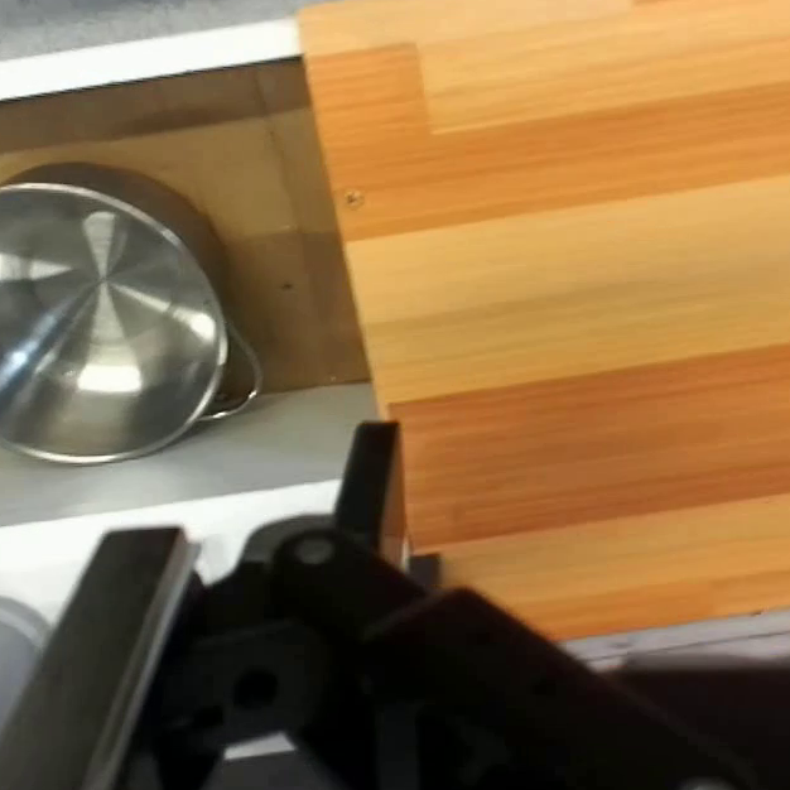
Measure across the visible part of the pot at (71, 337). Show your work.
Real span ≈ 11.8 cm
Opposite edges: (15, 177), (110, 459)
Span in the image = √((110 − 15)² + (459 − 177)²) = 298 px
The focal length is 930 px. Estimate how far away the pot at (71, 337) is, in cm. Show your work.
Distance from the camera = focal length × real span ÷ span in the image = 930 × 11.8 ÷ 298 = 36.8 cm
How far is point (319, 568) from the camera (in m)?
0.109
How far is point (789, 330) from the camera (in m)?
0.325
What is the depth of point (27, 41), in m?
0.837
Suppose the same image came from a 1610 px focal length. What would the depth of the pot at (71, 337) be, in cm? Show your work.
Distance from the camera = focal length × real span ÷ span in the image = 1610 × 11.8 ÷ 298 = 63.8 cm
